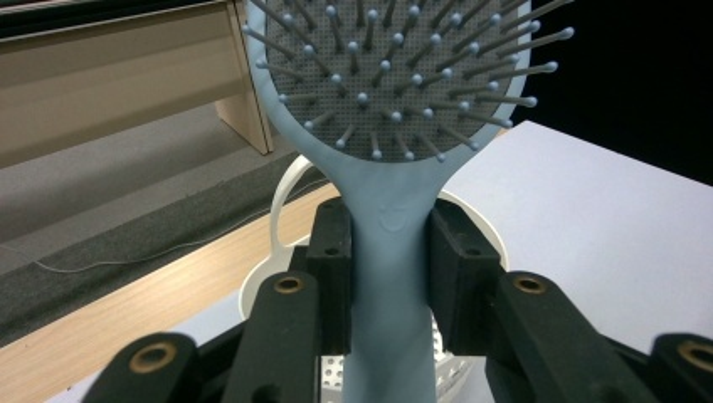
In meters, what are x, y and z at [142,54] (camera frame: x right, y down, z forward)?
(-0.727, -0.500, 1.227)

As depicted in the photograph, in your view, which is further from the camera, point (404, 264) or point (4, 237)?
point (4, 237)

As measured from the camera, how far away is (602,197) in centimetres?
40.2

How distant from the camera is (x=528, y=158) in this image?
18.24 inches

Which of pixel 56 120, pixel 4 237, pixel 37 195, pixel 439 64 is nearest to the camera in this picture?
pixel 439 64

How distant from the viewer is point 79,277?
122.6 centimetres

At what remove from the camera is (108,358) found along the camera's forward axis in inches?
12.19

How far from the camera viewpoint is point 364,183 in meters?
0.090

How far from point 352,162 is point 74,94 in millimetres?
1447

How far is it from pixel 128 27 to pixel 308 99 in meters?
1.414

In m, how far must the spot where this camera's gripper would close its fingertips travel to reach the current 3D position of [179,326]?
0.267

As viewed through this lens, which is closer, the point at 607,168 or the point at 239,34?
the point at 607,168

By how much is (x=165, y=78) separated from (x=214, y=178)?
47.6cm

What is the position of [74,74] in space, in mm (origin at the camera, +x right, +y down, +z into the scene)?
(-888, -401, 1140)

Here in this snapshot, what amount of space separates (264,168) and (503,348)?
65.81 inches

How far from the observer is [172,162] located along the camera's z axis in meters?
1.752

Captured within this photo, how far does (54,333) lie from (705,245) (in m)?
0.613

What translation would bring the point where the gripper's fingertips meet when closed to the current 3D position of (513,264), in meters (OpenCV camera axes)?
(0.136, 0.051, 0.225)

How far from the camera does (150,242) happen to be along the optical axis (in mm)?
1342

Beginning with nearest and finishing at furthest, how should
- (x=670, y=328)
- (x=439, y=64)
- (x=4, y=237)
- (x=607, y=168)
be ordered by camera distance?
(x=439, y=64)
(x=670, y=328)
(x=607, y=168)
(x=4, y=237)

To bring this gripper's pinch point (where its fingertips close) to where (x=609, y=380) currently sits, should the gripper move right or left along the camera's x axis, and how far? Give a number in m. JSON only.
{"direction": "right", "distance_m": 0.025}

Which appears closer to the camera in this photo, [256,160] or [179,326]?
[179,326]

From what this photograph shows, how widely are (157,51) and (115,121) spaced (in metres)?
0.290

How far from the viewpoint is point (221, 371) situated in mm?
67

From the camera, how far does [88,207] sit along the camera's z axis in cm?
151.1

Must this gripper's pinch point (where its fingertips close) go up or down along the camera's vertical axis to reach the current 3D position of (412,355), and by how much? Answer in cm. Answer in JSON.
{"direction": "down", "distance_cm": 3.3}

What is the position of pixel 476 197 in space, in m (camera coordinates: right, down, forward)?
(0.136, -0.005, 0.415)
